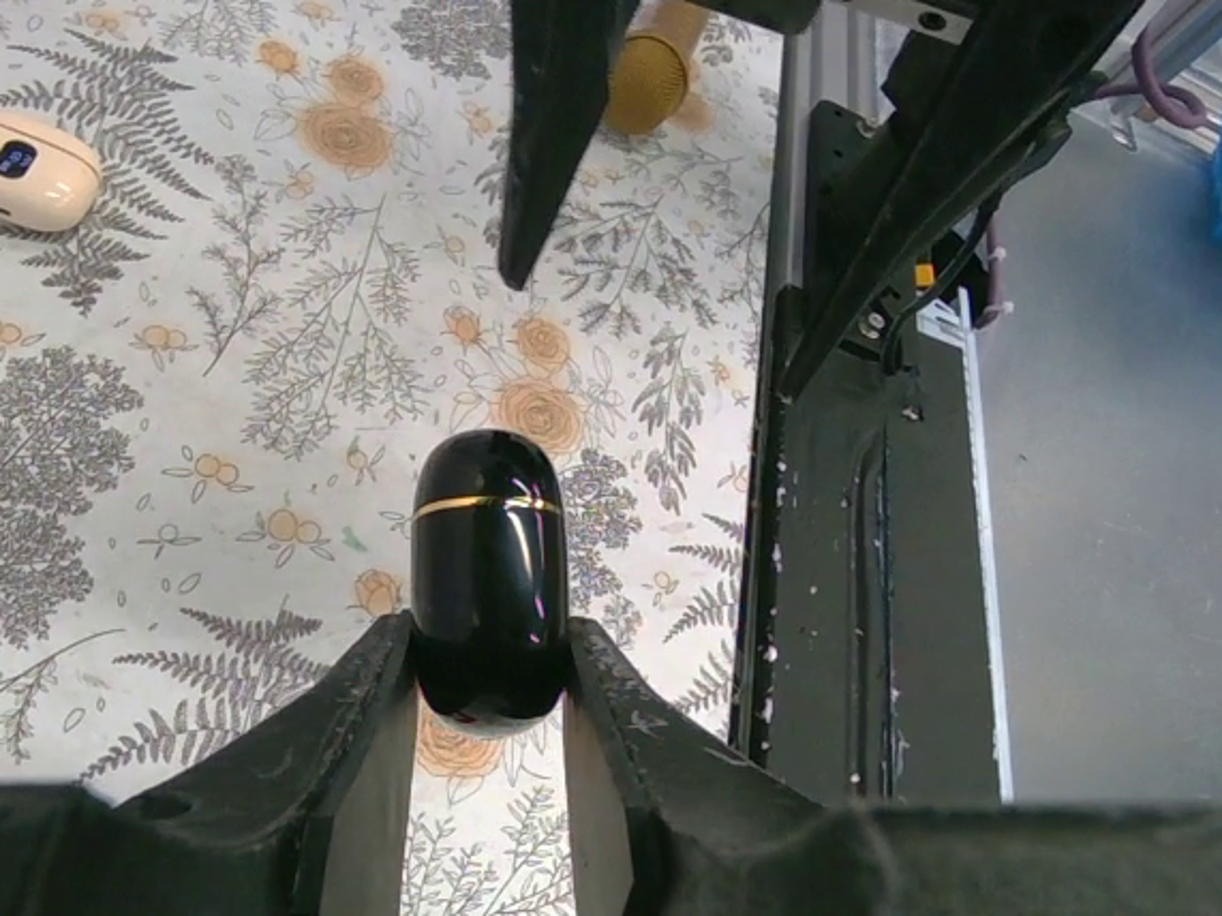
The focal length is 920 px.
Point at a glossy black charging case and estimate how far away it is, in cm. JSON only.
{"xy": [489, 561], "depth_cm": 12.2}
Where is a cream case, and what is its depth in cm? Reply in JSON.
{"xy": [18, 170], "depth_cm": 35.1}
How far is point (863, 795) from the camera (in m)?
0.388
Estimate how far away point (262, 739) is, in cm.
9.3
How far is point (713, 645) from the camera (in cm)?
39.4
